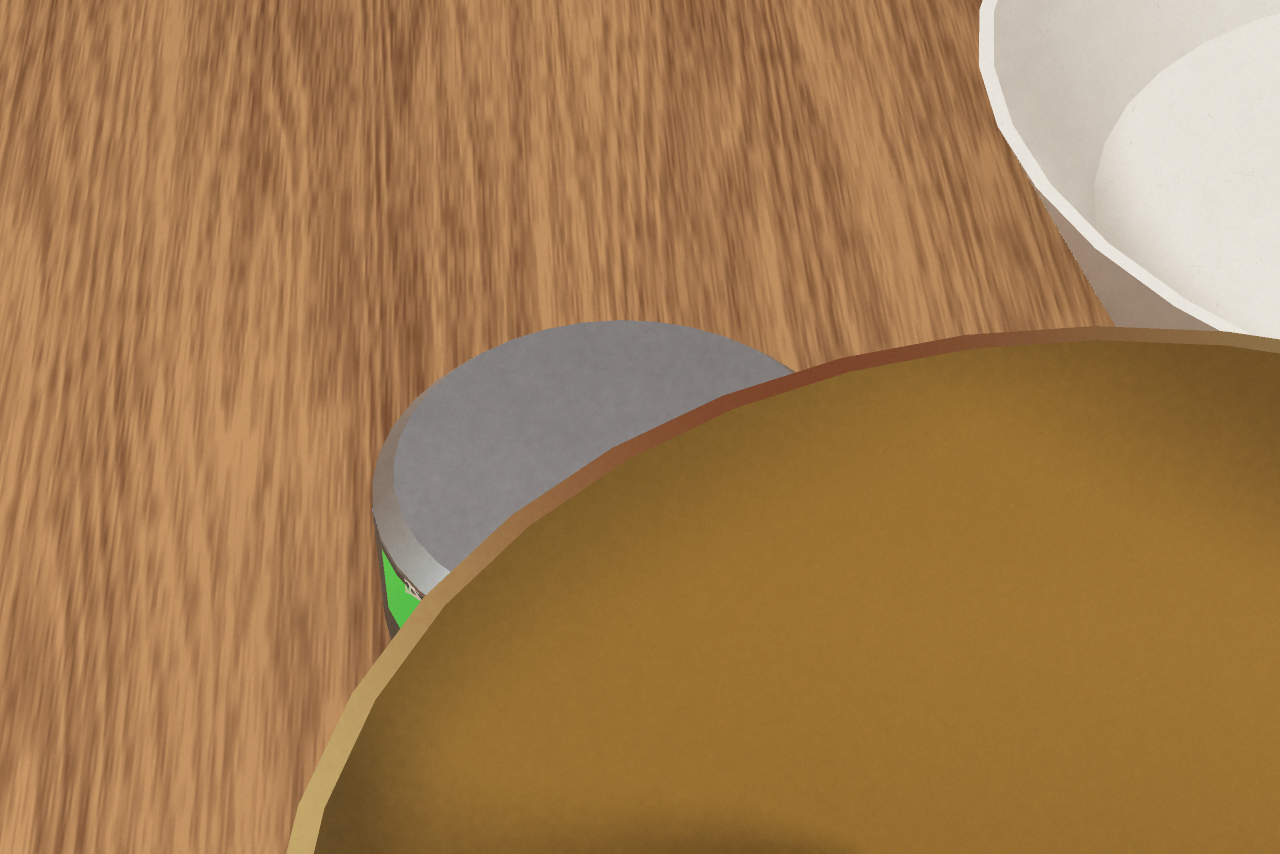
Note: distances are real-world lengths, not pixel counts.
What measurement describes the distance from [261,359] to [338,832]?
0.807ft

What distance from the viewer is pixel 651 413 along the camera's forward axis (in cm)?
46.7

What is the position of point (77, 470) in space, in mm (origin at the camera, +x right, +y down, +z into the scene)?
(-108, 8, 512)

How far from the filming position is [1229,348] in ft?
1.157

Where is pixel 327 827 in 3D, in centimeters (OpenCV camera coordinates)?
(-3.5, 4.5, 29.7)

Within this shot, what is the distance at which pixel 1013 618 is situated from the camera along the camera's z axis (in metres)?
0.385

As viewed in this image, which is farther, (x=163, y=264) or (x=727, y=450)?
(x=163, y=264)

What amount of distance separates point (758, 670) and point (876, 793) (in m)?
0.039

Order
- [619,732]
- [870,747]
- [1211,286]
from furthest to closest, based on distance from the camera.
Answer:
[1211,286] > [870,747] > [619,732]

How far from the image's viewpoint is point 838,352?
0.534 meters

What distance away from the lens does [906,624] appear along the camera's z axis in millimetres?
383

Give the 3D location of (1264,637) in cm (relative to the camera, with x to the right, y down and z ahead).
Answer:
(9.0, 3.0, 38.2)

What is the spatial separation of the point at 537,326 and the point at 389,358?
31 millimetres

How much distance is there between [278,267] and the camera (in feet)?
1.833

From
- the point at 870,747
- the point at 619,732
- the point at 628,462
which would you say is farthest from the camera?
the point at 870,747

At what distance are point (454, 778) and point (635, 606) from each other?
36mm

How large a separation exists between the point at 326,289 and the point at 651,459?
0.225 m

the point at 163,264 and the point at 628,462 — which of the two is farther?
the point at 163,264

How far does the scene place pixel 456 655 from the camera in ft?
1.067

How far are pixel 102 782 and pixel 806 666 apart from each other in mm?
137

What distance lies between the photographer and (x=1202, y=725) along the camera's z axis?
396 mm

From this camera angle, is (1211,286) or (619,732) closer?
(619,732)

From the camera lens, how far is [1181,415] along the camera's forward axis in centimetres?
36.1
